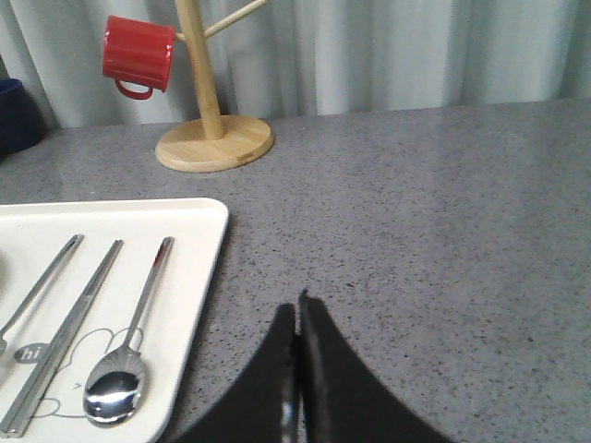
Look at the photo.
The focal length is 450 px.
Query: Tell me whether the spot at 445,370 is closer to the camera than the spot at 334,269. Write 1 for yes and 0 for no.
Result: 1
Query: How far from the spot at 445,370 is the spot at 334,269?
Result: 4.6 inches
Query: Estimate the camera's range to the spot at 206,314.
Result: 13.5 inches
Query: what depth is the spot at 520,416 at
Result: 10.2 inches
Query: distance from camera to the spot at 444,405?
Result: 10.5 inches
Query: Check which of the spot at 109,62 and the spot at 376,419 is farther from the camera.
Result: The spot at 109,62
